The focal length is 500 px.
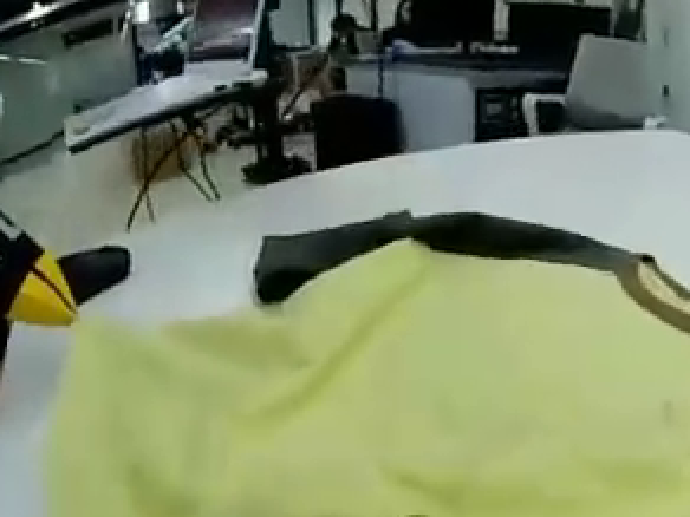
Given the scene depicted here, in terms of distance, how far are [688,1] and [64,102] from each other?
6.118 metres

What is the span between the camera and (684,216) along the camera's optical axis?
0.453 meters

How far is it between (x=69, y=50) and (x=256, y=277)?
6369 mm

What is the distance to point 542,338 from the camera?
0.273m

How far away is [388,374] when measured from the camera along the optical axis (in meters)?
0.259

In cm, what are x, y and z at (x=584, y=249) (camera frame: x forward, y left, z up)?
(37.1, -19.2, 1.4)

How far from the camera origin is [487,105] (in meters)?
2.031

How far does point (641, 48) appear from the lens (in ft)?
5.982

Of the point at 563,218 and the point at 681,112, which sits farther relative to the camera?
the point at 681,112

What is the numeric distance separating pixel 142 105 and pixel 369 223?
396 millimetres

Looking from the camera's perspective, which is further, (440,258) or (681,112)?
(681,112)

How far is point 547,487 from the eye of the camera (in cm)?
18.0

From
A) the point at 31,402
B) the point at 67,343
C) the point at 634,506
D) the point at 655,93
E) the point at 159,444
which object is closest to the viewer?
the point at 634,506

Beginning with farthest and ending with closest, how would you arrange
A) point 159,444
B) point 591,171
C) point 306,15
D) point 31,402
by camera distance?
point 306,15
point 591,171
point 31,402
point 159,444

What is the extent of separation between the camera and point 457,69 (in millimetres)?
2029

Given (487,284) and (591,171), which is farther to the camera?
(591,171)

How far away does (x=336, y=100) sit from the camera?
8.474 feet

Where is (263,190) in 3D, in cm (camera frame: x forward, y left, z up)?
(59.8, 9.9, 8.5)

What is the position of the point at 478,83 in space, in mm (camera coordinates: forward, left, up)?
(1993, -534, 771)

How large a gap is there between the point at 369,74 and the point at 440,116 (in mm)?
577

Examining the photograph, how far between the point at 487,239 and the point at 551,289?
0.216ft

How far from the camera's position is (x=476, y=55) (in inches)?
99.47

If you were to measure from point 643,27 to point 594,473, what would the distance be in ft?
8.117
